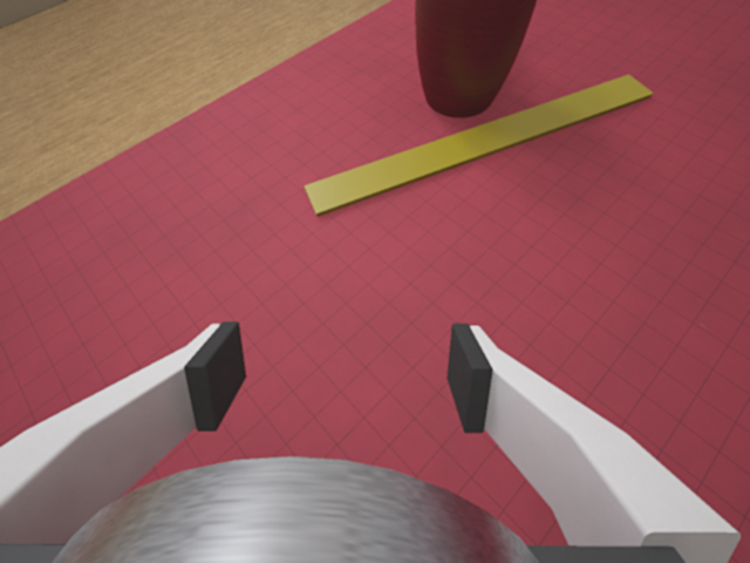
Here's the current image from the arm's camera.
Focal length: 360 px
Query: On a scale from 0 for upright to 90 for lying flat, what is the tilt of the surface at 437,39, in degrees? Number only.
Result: 3
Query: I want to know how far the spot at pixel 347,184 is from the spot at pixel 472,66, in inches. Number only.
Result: 4.7
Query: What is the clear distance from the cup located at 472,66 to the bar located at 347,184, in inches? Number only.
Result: 0.6
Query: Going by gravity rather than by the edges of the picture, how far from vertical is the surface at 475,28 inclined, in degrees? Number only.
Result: 1
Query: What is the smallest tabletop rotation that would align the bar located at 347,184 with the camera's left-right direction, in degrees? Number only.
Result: 23
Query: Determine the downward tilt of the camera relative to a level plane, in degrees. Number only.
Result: 62
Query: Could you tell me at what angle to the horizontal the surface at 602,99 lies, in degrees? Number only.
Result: 0
